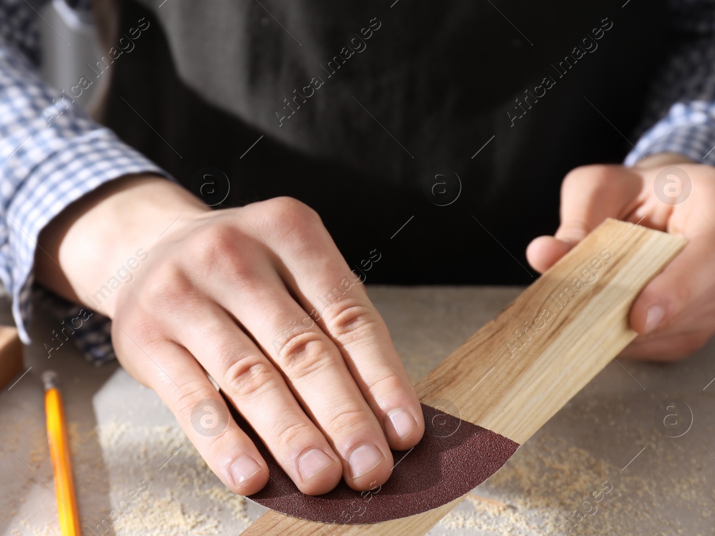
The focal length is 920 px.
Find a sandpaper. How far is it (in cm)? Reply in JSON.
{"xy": [409, 480], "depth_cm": 37.8}
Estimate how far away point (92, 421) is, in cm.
48.8
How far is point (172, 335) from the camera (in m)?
0.42
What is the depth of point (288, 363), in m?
0.40
